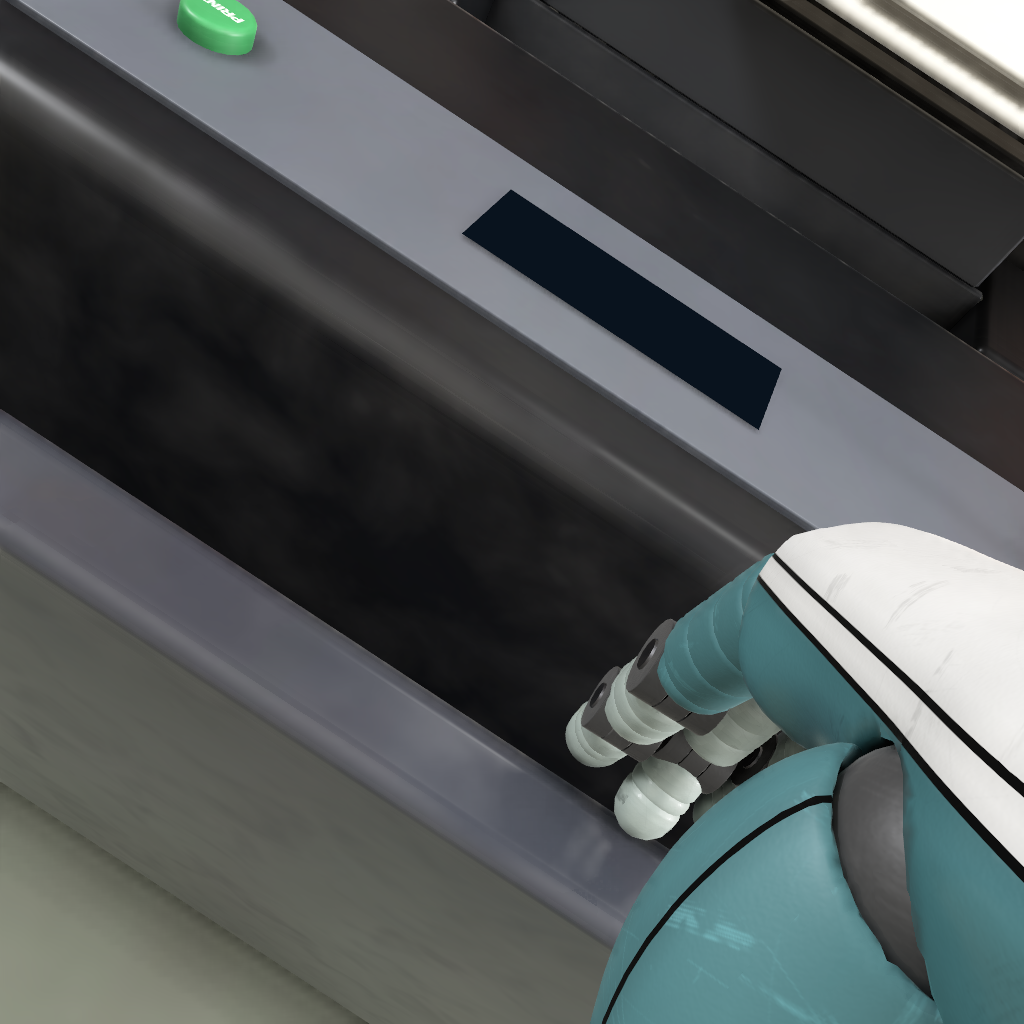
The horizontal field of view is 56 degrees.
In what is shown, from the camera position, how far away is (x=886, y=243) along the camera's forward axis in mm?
455

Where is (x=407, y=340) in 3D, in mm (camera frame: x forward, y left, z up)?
(268, 29, 47)

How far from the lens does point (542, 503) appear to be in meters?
0.277

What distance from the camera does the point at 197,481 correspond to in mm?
332

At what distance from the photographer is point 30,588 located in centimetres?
21.5

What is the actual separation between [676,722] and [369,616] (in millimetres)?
178

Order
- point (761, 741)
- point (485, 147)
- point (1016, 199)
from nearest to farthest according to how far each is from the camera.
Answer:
point (761, 741), point (485, 147), point (1016, 199)

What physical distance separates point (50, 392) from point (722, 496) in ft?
0.753

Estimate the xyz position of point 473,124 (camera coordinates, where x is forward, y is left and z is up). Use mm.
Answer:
(353, 14, 141)

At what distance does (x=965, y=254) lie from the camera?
445 millimetres

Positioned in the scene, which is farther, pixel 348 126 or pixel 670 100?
pixel 670 100

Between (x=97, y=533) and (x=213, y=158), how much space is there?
0.127 m

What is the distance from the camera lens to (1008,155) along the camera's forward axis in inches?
18.66

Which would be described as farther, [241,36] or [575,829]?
[241,36]

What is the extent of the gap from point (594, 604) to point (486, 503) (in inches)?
1.78

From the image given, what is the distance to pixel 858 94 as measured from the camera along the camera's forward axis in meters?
0.423

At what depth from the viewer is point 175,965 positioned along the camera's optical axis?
1.667ft

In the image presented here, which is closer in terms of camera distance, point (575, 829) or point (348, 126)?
point (575, 829)

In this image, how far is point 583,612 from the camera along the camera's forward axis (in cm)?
29.7

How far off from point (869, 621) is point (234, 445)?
0.251m

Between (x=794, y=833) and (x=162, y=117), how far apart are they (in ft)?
0.891

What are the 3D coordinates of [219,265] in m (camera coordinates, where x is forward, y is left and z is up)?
(0.271, 0.082, 0.069)

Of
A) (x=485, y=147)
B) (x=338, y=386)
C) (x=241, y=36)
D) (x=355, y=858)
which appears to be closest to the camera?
(x=355, y=858)
